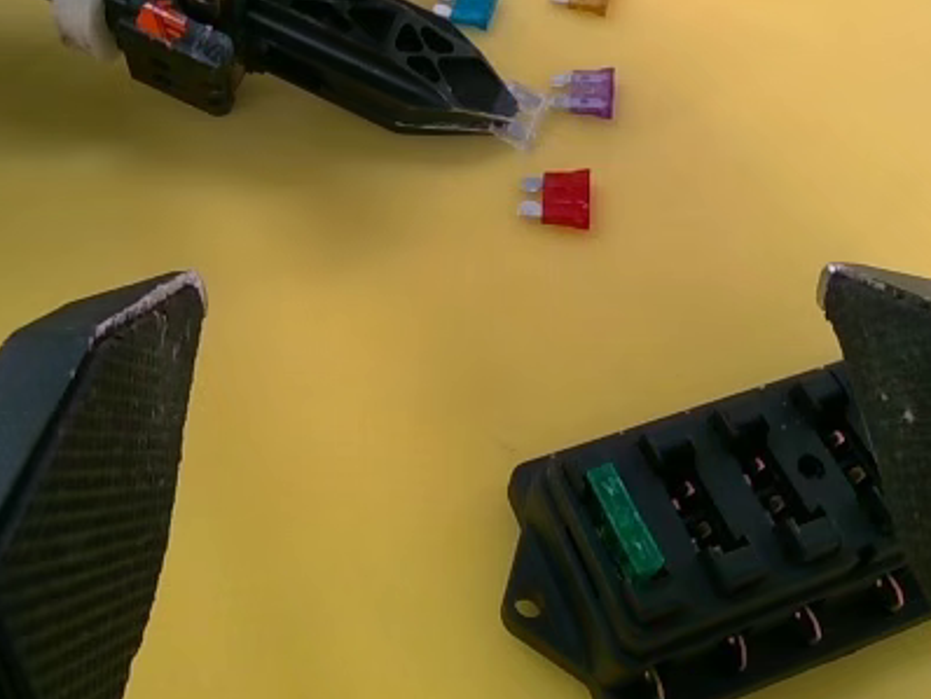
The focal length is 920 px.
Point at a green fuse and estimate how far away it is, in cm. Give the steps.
Location: (632, 545)
Edges: (594, 467), (650, 578)
Size in the image = sqrt((650 - 594)^2 + (578 - 467)^2) = 124 px
True size: about 2.1 cm
Distance from the camera = focal length * true size / size in the image = 920 * 2.1 / 124 = 15.6 cm
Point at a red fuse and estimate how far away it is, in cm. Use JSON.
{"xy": [564, 188], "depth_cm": 24.7}
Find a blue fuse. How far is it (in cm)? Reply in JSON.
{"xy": [466, 3], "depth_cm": 30.3}
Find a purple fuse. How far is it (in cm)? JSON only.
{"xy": [585, 90], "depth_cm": 27.7}
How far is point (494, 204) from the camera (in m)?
0.247
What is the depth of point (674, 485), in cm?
16.8
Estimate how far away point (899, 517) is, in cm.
9.0
